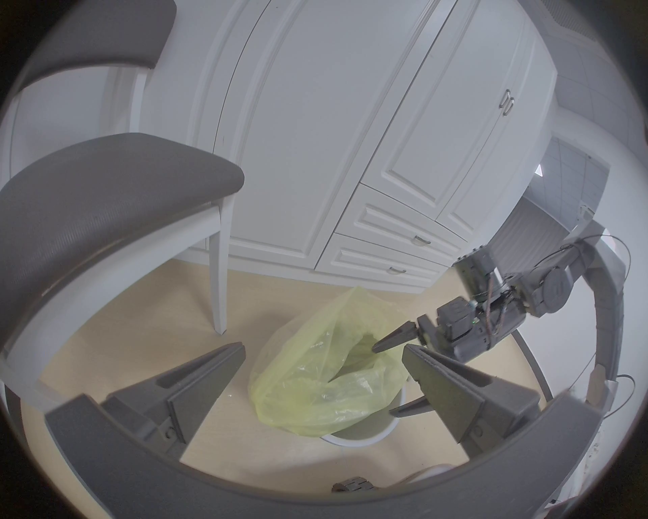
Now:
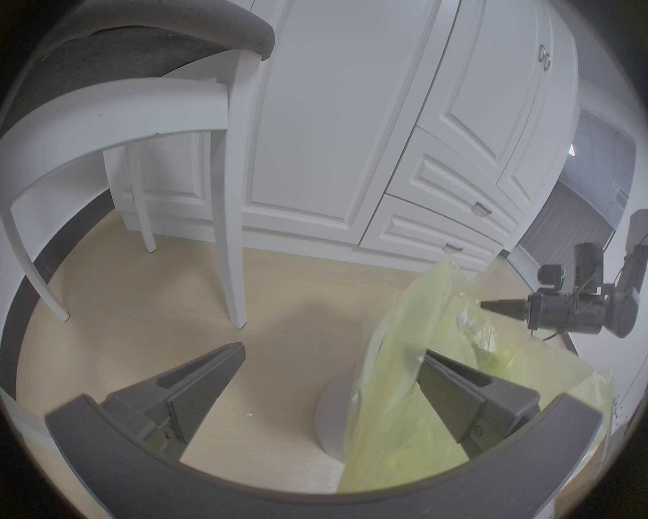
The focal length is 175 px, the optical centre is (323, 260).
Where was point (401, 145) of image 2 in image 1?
[347, 198]
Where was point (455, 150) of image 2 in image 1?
[394, 199]
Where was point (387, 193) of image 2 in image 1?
[335, 232]
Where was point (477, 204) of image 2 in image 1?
[416, 237]
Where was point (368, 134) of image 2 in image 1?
[320, 191]
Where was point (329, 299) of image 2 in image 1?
[289, 312]
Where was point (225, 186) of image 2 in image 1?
[219, 255]
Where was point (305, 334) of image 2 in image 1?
[269, 338]
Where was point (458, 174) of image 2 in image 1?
[396, 216]
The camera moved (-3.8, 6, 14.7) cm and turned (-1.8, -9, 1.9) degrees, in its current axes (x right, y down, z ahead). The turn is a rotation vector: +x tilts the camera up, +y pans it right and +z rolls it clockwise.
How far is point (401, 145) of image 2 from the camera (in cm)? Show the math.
Same point in image 1: (347, 198)
Lens distortion: too large to triangulate
Depth ≈ 34.3 cm
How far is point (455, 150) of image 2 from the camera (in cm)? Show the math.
Same point in image 1: (394, 199)
Lens distortion: too large to triangulate
Depth ≈ 34.7 cm
